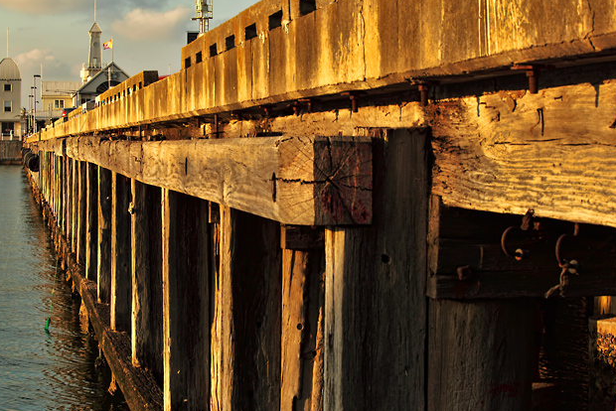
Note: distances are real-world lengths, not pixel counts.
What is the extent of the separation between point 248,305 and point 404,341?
1.77 m

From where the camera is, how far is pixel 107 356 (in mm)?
9707

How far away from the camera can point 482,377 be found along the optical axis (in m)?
2.62

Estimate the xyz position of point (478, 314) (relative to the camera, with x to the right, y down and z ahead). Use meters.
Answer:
(0.55, 0.35, 2.62)

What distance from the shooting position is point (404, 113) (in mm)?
3220

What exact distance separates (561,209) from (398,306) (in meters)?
0.63

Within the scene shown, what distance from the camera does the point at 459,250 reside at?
103 inches

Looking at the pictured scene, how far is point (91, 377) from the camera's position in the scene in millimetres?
11669

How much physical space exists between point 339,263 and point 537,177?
0.68 m

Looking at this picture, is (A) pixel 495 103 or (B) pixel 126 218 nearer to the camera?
(A) pixel 495 103

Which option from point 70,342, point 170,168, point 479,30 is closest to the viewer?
point 479,30

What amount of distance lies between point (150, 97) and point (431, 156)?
22.8 feet

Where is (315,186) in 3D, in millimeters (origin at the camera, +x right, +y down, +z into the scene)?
(24, -62, 2629)

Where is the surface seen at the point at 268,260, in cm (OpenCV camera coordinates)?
(-21, 30, 436)

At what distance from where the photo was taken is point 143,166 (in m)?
6.61

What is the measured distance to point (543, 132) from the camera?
2.28m

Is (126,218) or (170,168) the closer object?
(170,168)

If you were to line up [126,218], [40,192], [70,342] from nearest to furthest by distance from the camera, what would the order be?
[126,218]
[70,342]
[40,192]

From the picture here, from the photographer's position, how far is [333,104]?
13.7ft

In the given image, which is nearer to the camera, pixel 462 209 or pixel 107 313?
pixel 462 209

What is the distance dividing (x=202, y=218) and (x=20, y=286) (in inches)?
562

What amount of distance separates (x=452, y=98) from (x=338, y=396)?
106 centimetres

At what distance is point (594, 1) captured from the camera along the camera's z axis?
6.37 feet
